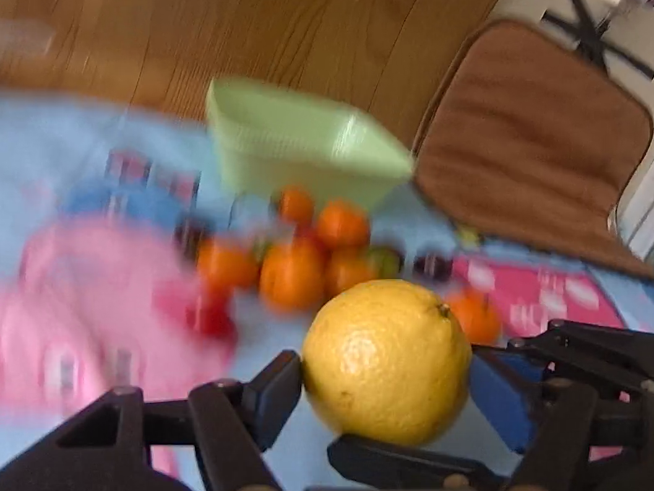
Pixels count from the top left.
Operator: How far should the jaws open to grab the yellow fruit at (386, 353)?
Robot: It measures about 5 cm.
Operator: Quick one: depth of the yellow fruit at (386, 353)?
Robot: About 13 cm.
